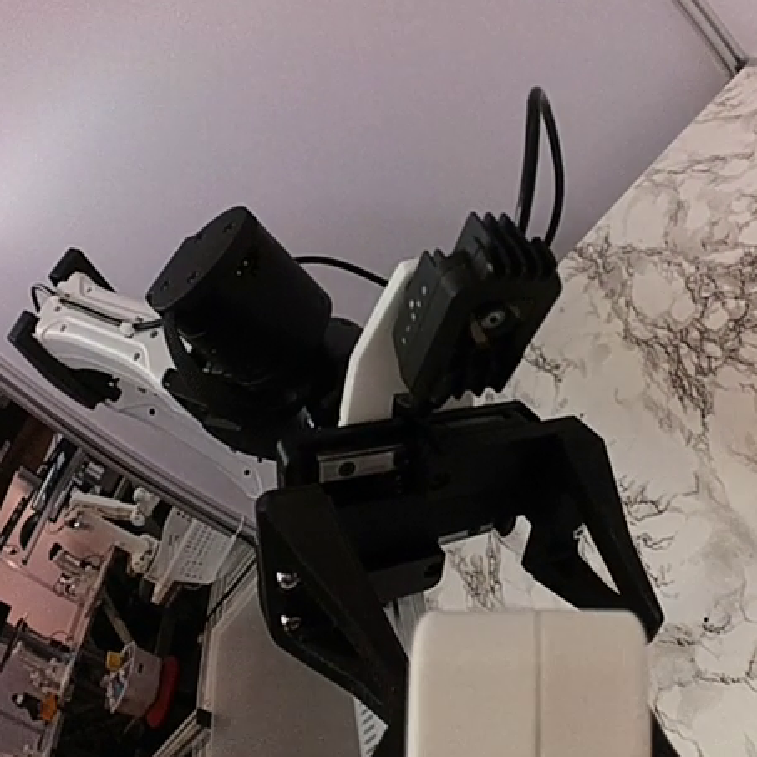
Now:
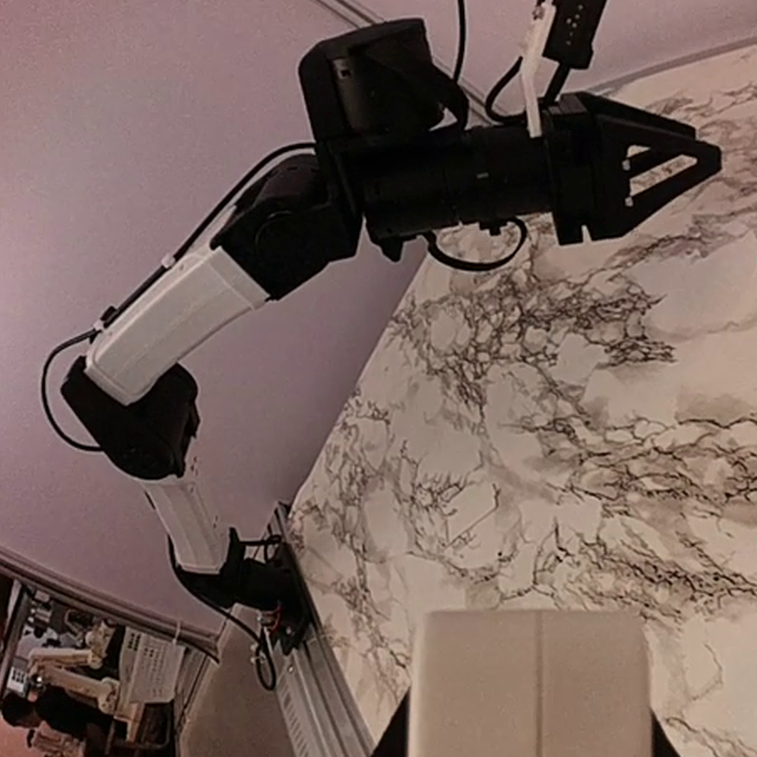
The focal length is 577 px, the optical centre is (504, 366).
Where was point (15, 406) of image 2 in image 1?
[108, 255]
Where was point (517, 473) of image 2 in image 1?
[748, 525]
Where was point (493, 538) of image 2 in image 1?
[699, 596]
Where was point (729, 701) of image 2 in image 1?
out of view
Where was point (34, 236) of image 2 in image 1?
[166, 65]
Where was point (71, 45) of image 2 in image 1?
out of view
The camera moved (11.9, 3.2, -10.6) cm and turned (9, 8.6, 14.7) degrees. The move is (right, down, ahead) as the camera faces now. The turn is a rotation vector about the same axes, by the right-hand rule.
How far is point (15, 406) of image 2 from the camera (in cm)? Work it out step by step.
Match in image 1: (108, 255)
Lens distortion: too large to triangulate
Depth by eye ≈ 63.1 cm
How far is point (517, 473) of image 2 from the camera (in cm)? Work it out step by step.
Match in image 1: (748, 525)
Lens distortion: too large to triangulate
Depth by eye ≈ 43.5 cm
